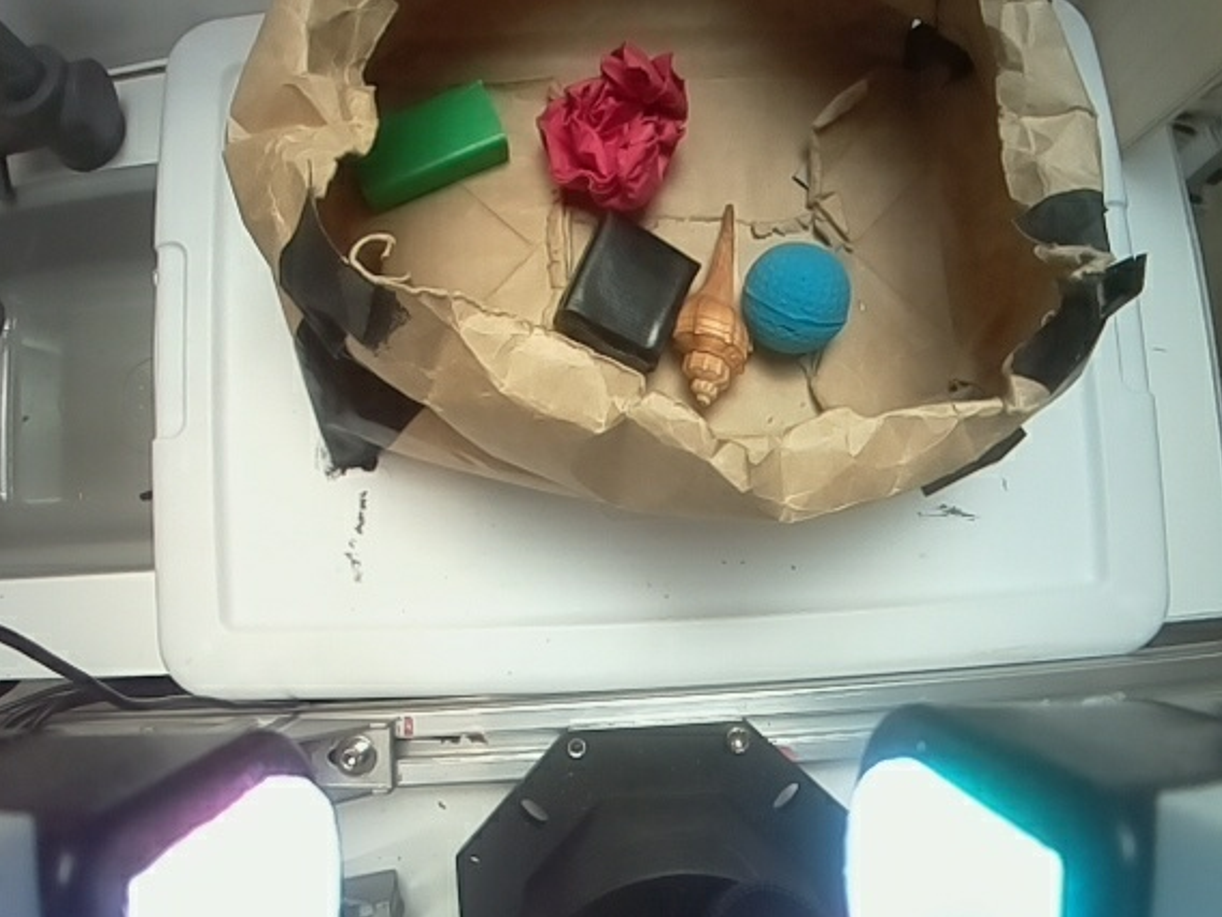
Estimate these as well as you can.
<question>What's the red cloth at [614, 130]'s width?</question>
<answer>4.6 cm</answer>
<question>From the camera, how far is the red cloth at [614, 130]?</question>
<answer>26.0 cm</answer>
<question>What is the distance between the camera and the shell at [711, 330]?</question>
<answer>25.4 cm</answer>
